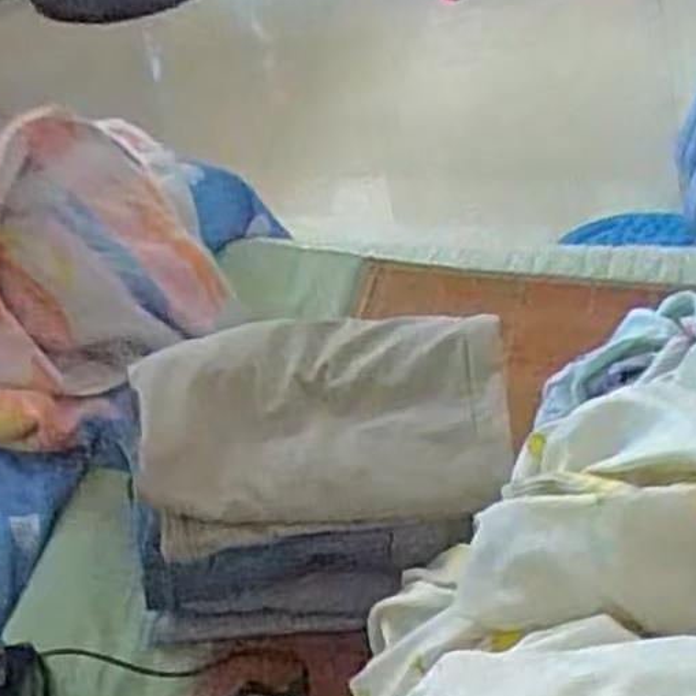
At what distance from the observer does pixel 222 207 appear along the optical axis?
1.140 metres

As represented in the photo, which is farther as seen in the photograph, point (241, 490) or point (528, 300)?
point (528, 300)

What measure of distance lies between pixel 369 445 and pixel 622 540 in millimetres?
247

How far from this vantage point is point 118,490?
2.824ft

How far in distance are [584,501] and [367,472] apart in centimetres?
21.2

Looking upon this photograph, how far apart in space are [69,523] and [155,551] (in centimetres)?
18.7

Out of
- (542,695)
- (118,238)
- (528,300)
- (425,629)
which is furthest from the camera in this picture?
(528,300)

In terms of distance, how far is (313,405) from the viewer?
0.732 metres

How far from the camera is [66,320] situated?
2.976 feet

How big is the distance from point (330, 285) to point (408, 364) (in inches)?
13.29

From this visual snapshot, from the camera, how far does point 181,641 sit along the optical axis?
731 millimetres

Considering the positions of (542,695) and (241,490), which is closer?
(542,695)

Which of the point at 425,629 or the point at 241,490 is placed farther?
the point at 241,490

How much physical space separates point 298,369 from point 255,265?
36.3cm

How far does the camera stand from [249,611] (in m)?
0.723

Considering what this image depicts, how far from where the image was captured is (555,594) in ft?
1.715

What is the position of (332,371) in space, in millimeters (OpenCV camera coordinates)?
(-9, 18, 746)

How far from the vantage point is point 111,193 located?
0.974 metres

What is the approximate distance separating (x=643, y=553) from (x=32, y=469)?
56.3 cm

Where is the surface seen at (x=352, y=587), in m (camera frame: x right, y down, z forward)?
(0.003, 0.169, 0.711)

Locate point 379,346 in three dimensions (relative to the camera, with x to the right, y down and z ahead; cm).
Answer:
(2.4, 0.0, 75.3)

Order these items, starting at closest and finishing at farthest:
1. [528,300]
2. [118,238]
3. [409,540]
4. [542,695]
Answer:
1. [542,695]
2. [409,540]
3. [118,238]
4. [528,300]

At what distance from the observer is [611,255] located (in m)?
1.069
